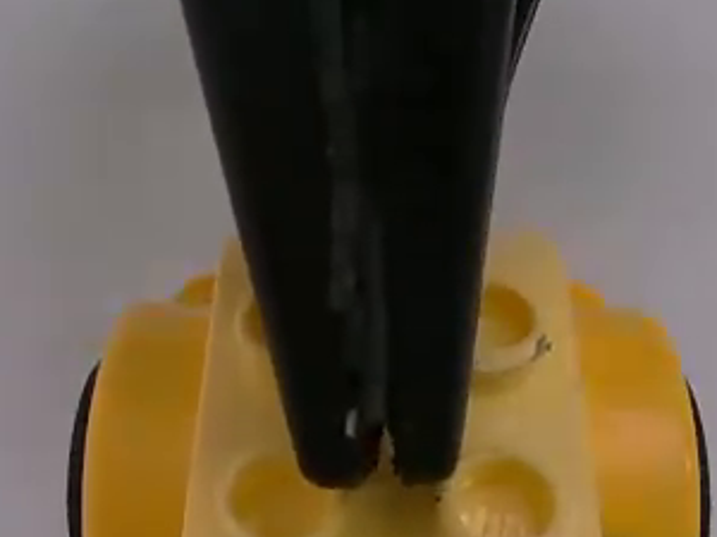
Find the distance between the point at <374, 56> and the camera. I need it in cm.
5.4
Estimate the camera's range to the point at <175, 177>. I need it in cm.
14.7
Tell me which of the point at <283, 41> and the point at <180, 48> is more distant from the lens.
point at <180, 48>
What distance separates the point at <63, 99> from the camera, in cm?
15.8
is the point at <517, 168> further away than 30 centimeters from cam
nope
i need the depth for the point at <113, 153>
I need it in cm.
15.0
